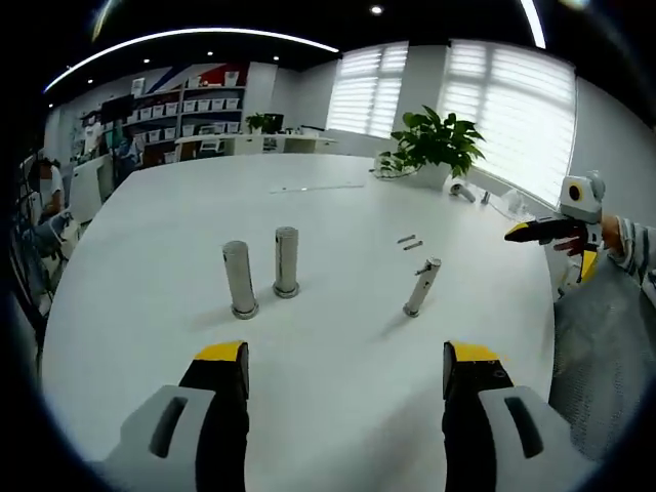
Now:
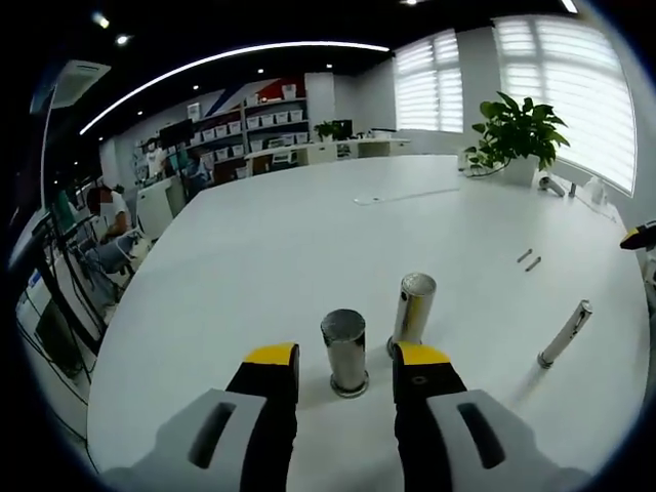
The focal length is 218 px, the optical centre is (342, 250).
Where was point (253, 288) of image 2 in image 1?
[178, 250]
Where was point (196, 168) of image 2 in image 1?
[128, 148]
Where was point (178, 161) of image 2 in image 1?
[113, 139]
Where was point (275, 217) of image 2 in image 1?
[198, 198]
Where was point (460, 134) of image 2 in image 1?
[386, 140]
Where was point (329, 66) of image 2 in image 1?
[276, 58]
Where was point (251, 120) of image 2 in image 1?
[188, 103]
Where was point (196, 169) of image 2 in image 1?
[128, 149]
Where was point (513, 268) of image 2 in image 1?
[394, 247]
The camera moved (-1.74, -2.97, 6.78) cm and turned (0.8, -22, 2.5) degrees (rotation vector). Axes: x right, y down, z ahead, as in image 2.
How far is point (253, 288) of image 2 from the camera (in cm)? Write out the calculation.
Same point in image 1: (178, 250)
Lens distortion: too large to triangulate
Depth by eye ≈ 21.5 cm
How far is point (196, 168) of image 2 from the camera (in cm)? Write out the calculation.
Same point in image 1: (128, 148)
Lens distortion: too large to triangulate
Depth by eye ≈ 302.8 cm
